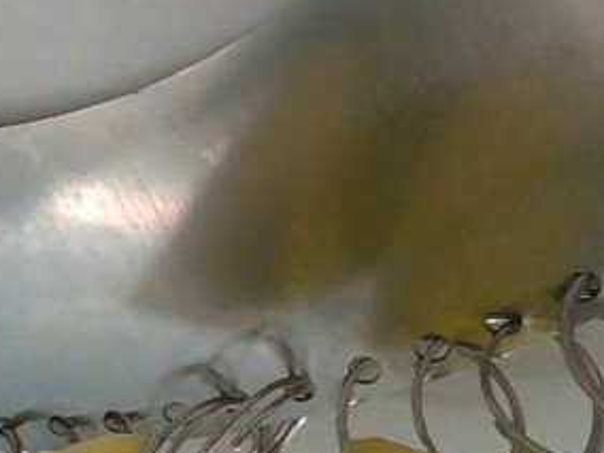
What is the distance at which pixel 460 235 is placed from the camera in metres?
0.105

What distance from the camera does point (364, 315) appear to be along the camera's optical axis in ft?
0.367

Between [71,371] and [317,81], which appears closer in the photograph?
[317,81]

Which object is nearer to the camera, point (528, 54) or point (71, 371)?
point (528, 54)

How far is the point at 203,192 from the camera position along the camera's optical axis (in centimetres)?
10.9

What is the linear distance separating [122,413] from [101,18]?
0.060 m

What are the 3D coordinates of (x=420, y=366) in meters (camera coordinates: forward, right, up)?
(0.112, 0.015, -0.018)

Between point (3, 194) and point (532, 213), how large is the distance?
0.070m

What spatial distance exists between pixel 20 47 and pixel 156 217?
0.028 m

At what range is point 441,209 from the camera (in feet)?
0.340

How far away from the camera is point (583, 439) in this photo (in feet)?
0.375

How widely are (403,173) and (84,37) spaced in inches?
1.70

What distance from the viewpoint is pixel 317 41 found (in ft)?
0.319

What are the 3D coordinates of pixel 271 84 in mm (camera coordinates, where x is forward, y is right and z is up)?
(100, -4, 17)

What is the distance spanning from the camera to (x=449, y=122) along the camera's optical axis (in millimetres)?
99

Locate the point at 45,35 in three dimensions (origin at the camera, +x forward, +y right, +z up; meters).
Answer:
(0.103, -0.033, 0.024)

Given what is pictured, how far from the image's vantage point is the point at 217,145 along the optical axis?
0.345 feet

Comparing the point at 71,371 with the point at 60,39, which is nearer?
the point at 60,39

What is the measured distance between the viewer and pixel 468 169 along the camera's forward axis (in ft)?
0.330

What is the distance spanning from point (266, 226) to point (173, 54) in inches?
0.99

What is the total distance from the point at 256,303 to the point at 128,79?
3.4cm
